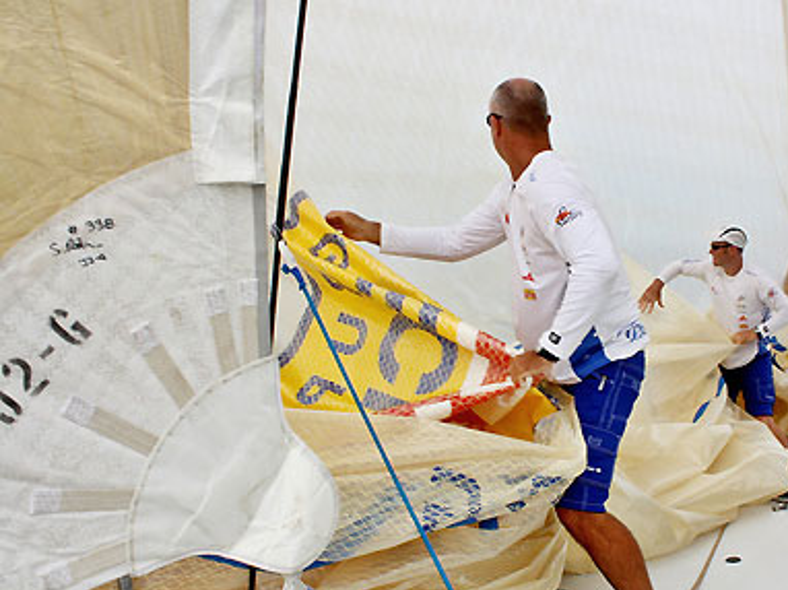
> Say which is more distant from the camera: the white long-sleeve shirt at (545, 265) or pixel (380, 137).
pixel (380, 137)
> What's the distance to pixel (423, 382) from the camera position? In m, please. No need to be exact. Digits only.
5.0
> In terms of distance to the camera, which is greater: pixel (312, 141) or pixel (89, 207)?
pixel (312, 141)
> Measure how far the white long-sleeve shirt at (545, 265) and pixel (423, 382) are from each other. In m, please. No need to be exact. Digits only.
0.6
> Judging from the image, how far is pixel (312, 141) from pixel (89, 207)? In m, please. No need to be exact. Digits only.
2.3
